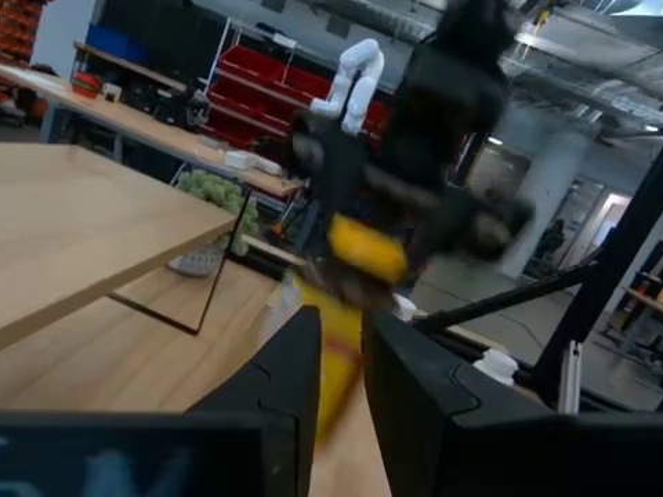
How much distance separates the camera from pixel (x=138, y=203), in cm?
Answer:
37.0 centimeters.
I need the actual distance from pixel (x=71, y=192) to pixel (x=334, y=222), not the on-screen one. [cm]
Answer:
21.1 centimeters
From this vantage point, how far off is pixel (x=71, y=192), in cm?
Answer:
I'd say 32.8 centimeters.
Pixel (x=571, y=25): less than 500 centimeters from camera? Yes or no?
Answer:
yes
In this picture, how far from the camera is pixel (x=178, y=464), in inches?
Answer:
It's 1.3 inches away.
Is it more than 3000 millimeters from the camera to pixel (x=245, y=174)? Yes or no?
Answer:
no
